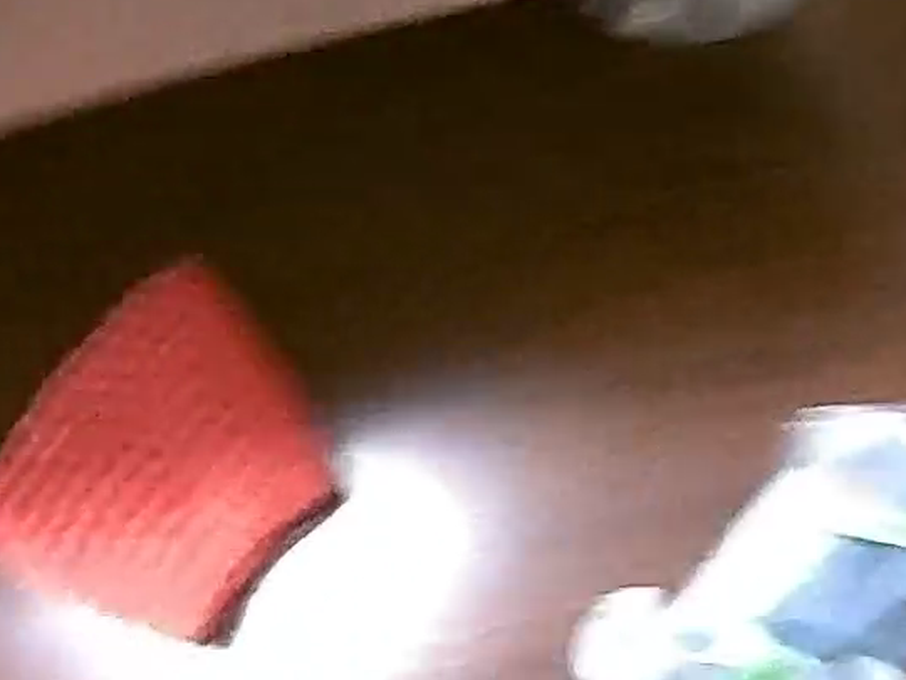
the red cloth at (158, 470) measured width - 0.09 m.
